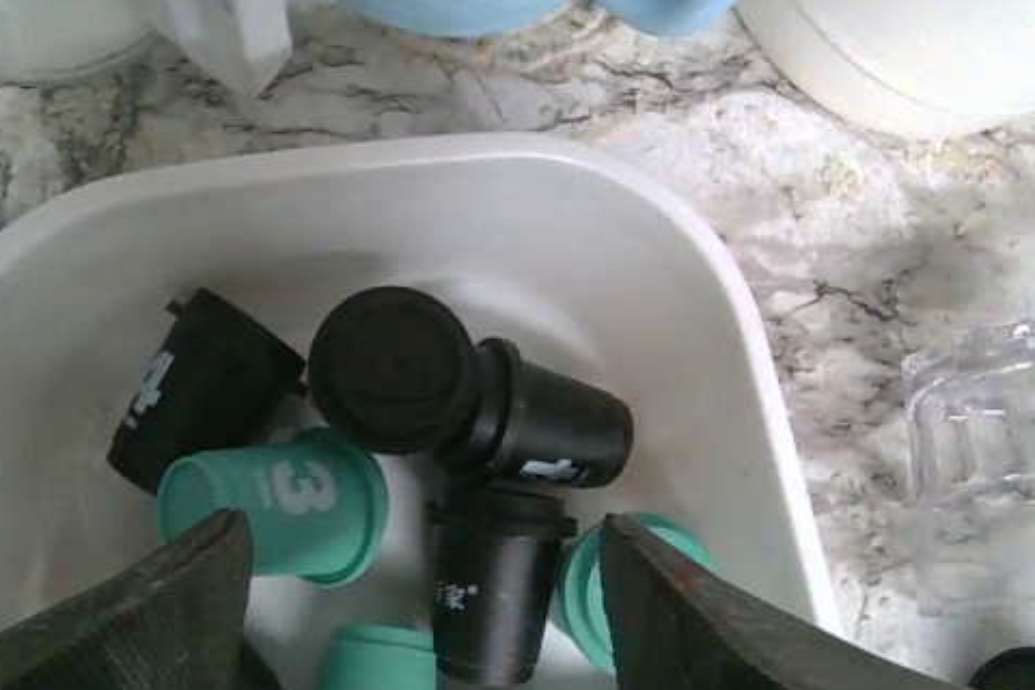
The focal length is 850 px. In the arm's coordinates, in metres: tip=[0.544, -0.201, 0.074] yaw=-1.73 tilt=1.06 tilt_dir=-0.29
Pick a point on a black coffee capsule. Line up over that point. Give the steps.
Black coffee capsule: pixel (499, 548)
Spot straight below the gripper: (366, 537)
Gap right in the picture ≈ 0.028 m
Gap up in the picture ≈ -0.002 m
Picture right, in the arm's axes = (cos(yaw), sin(yaw)) = (cos(-1.73), sin(-1.73)) = (-0.159, -0.987)
Picture up, in the arm's axes = (-sin(yaw), cos(yaw)) = (0.987, -0.159)
Move = gap right × picture right + gap up × picture up = 0.028 × (-0.159, -0.987) + (-0.002) × (0.987, -0.159) = (-0.006, -0.027) m
Target = tip + move = (0.544, -0.201) + (-0.006, -0.027) = (0.538, -0.228) m
Length of the move = √((-0.006)² + (-0.027)²) = 0.028 m
Already lined up (within 0.02 m)? 0.028 ≥ 0.02, so no
